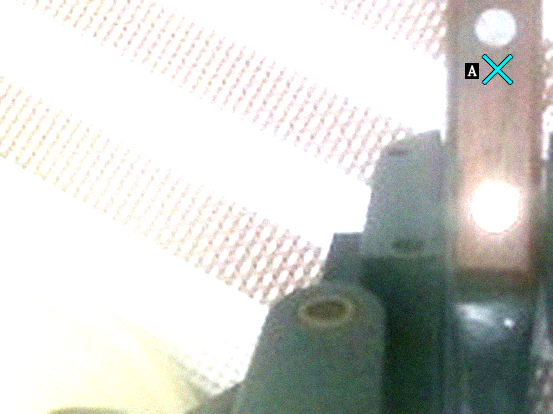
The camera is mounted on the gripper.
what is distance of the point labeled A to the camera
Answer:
roughly 84 mm
